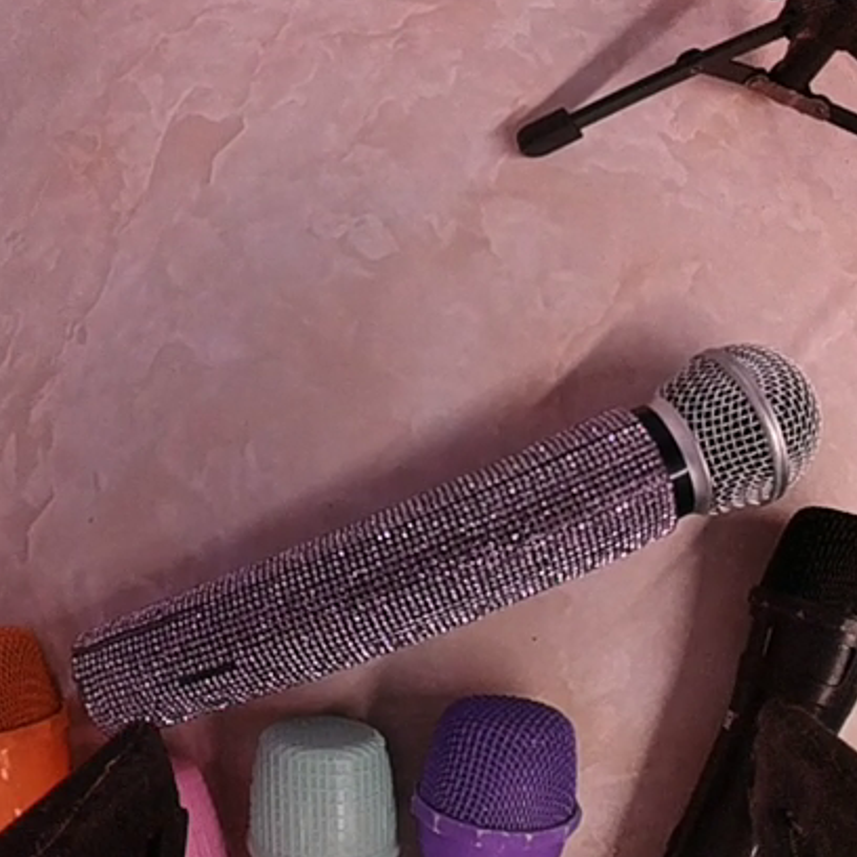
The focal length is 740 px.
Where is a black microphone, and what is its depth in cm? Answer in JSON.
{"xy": [824, 597], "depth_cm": 19.1}
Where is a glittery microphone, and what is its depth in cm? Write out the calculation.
Location: (727, 435)
Edge pixels: (424, 493), (479, 616)
Size in pixels = sqrt((479 - 424)**2 + (616 - 493)**2) = 135 px
Physical size ~ 3.7 cm
Distance from the camera = focal length * physical size / size in pixels = 740 * 3.7 / 135 = 20.3 cm
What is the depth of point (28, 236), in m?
0.247
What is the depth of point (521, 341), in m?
0.246
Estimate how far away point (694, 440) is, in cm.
19.8
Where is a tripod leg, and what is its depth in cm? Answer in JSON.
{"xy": [559, 129], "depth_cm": 24.9}
